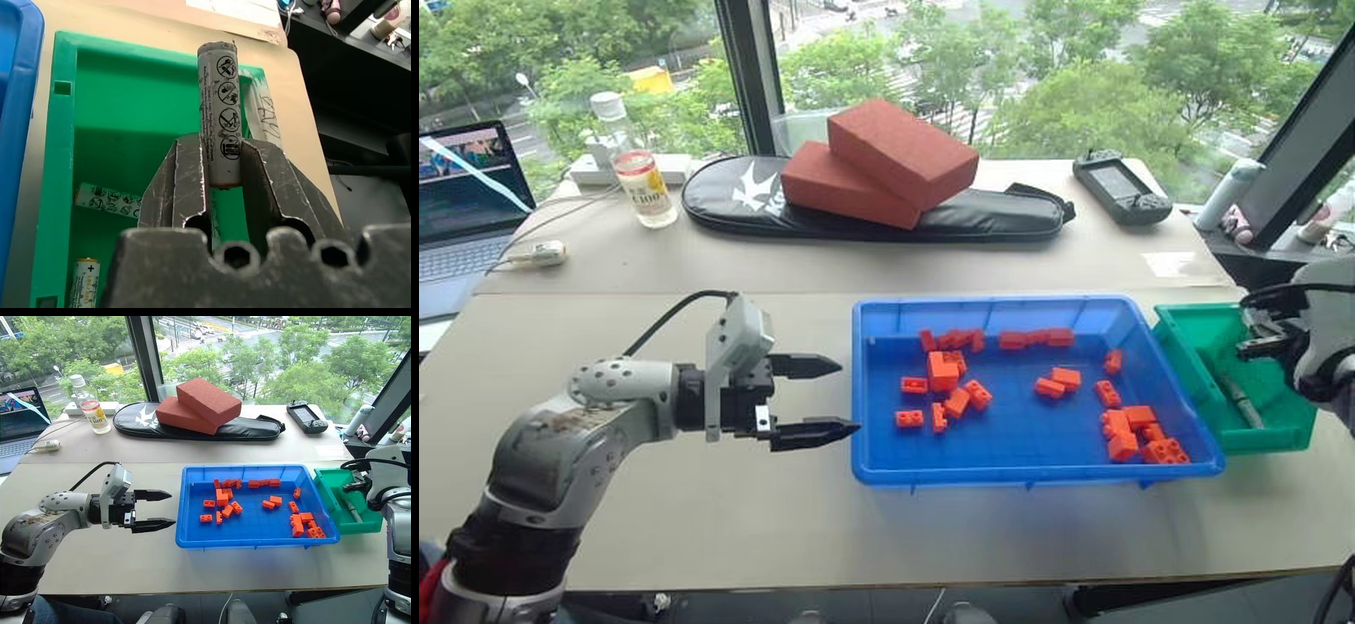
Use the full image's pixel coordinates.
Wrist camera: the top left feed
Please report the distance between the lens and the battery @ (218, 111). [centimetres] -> From the viewpoint of this photo, the battery @ (218, 111) is 10.5 centimetres away.
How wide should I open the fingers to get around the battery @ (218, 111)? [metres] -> A grasp on the battery @ (218, 111) requires a jaw opening of about 0.013 metres.
